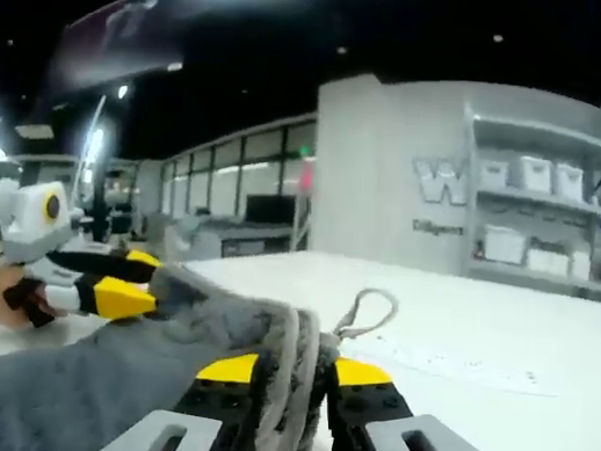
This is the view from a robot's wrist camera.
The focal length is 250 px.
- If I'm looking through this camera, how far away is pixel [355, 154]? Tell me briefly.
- Close to 2.50 m.
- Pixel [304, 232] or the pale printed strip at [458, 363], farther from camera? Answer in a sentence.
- The farther one is pixel [304, 232].
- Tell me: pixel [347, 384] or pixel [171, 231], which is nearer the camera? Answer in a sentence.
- It's pixel [347, 384].
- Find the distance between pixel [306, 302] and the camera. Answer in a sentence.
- The camera is 0.39 m from pixel [306, 302].
